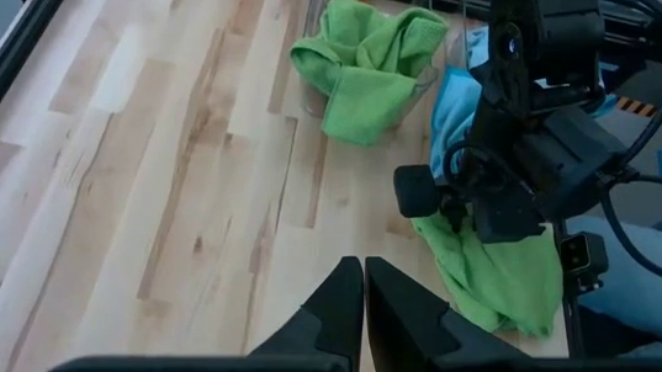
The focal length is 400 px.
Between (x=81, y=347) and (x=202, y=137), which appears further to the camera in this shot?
(x=202, y=137)

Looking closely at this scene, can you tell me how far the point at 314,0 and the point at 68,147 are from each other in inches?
16.69

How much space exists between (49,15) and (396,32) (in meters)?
0.470

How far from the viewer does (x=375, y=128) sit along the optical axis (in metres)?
0.465

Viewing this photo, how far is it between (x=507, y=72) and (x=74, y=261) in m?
0.453

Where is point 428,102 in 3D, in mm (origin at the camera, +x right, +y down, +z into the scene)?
(144, -122, 597)

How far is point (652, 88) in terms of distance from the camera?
1.935 m

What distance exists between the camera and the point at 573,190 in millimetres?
280

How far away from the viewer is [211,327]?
1.342 feet

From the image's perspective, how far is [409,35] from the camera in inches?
20.08

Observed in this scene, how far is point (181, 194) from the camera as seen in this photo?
470 millimetres

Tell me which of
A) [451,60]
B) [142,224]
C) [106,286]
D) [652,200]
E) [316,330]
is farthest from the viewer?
[652,200]

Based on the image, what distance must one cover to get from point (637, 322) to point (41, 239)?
1.000 meters

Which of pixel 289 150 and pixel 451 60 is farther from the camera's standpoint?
pixel 451 60

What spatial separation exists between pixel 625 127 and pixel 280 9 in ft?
6.133

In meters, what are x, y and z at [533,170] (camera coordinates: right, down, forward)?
(0.157, -0.012, 0.311)

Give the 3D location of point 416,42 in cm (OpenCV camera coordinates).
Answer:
(10.6, -17.9, 50.6)

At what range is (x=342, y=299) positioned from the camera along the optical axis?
7.6cm

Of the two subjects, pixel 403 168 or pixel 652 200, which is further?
pixel 652 200

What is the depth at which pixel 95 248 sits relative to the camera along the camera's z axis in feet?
1.394

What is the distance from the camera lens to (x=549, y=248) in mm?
490

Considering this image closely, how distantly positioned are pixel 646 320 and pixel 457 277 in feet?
1.918

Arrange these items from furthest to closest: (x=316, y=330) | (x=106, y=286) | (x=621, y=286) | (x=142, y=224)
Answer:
1. (x=621, y=286)
2. (x=142, y=224)
3. (x=106, y=286)
4. (x=316, y=330)
